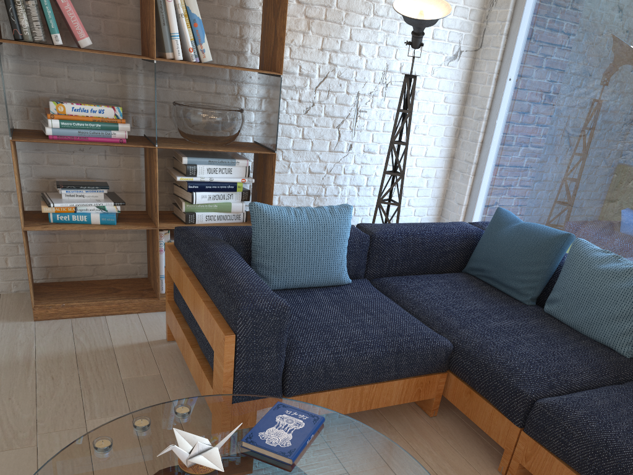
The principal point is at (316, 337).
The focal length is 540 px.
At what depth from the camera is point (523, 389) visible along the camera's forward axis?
204cm

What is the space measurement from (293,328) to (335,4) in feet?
7.20

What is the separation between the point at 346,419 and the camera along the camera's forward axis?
169 centimetres

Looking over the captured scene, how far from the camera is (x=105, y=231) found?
324 cm

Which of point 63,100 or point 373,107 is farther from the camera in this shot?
point 373,107

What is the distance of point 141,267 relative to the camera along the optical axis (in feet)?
11.2

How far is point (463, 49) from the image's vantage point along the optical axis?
145 inches

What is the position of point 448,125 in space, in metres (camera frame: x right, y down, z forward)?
(0.96, -1.54, 3.91)

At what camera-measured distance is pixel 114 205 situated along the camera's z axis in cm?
288

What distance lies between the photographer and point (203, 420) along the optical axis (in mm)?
1600

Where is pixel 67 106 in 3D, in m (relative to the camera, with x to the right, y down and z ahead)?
(-1.19, -1.11, 2.58)

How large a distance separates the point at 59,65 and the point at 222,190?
1.01 metres

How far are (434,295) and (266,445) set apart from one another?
5.01 ft

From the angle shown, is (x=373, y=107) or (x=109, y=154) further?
(x=373, y=107)

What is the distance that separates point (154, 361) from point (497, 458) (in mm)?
1658

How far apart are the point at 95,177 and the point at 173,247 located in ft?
2.94

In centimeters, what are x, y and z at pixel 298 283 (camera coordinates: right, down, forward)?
(-9, -26, 257)

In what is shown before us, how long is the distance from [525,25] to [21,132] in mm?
3063

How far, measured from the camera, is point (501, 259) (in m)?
2.88

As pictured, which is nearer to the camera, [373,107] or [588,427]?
[588,427]

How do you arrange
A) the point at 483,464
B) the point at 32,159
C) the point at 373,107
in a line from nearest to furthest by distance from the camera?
the point at 483,464
the point at 32,159
the point at 373,107

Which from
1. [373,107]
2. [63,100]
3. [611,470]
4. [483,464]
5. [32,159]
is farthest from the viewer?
[373,107]

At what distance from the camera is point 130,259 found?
133 inches
